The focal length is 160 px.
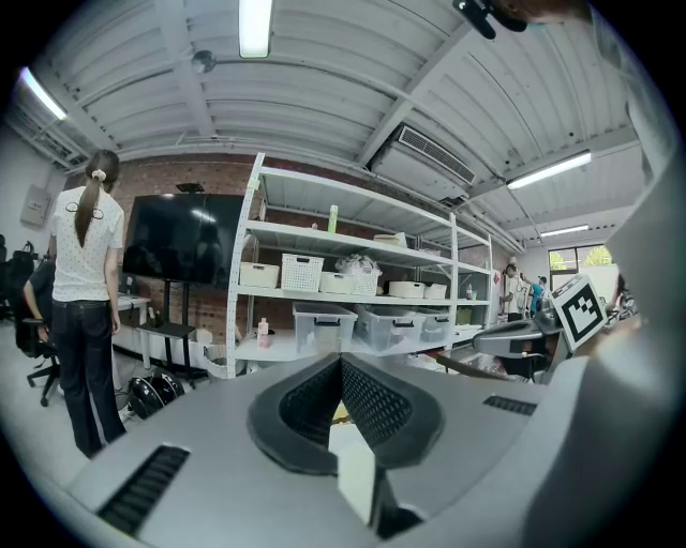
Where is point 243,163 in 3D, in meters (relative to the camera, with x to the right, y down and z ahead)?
(-1.112, -1.324, 1.487)

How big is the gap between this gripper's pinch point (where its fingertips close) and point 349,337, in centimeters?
102.6

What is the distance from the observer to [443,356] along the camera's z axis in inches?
38.01

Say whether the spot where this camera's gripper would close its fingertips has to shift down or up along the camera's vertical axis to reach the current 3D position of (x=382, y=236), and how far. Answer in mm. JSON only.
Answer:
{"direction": "up", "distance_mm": 399}

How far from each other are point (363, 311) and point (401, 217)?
1.04 m

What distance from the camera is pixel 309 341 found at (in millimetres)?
989

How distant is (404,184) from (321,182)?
149.3 centimetres

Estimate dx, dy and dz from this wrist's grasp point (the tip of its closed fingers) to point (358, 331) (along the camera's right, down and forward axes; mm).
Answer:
(179, 493, 1459)

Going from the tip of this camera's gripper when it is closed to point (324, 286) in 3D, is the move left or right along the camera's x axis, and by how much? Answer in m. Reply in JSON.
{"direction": "left", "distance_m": 0.115}

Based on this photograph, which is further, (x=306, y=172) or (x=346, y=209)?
(x=306, y=172)

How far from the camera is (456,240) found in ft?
4.98

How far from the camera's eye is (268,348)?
1.02m

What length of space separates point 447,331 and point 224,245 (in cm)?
212.4

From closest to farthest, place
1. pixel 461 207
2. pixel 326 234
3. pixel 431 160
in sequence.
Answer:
pixel 326 234 < pixel 431 160 < pixel 461 207

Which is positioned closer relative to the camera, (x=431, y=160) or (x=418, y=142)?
(x=418, y=142)

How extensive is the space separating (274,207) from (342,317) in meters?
1.30

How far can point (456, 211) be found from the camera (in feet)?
7.51

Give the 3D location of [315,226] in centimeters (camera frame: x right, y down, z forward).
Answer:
(-19.1, -40.2, 124.0)

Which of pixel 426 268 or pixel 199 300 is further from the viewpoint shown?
pixel 426 268

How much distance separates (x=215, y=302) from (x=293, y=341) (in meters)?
0.92

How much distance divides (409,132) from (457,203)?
1.65 metres

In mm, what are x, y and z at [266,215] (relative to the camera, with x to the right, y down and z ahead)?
(-763, -640, 1541)

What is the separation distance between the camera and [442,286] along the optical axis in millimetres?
1437

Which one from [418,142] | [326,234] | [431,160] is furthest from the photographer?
[431,160]

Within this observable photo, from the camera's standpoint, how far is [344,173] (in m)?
1.88

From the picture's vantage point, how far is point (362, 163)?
1.84 metres

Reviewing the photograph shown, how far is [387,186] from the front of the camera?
2.08 metres
